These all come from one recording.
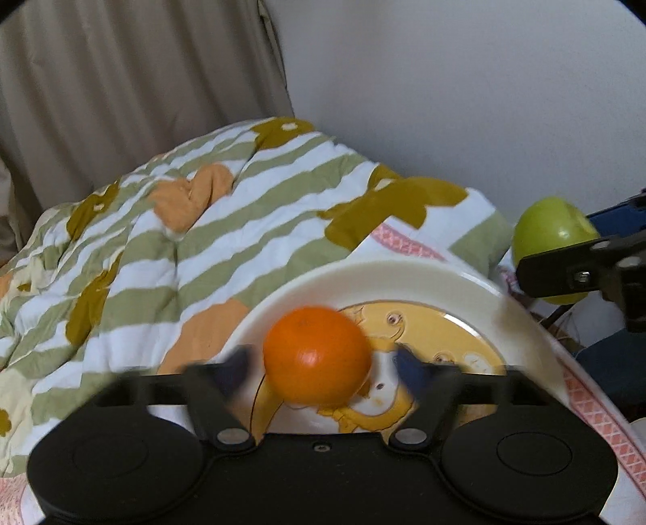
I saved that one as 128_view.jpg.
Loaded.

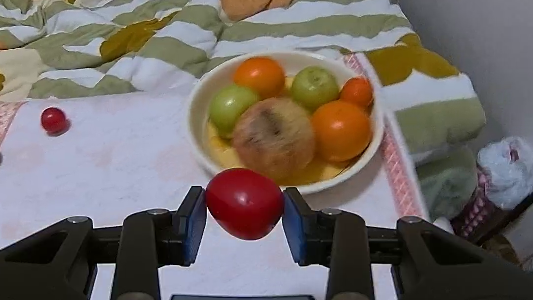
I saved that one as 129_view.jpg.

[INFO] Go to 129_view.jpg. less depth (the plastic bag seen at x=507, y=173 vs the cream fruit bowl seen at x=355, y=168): the cream fruit bowl
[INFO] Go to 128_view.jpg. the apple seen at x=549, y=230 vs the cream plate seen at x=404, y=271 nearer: the apple
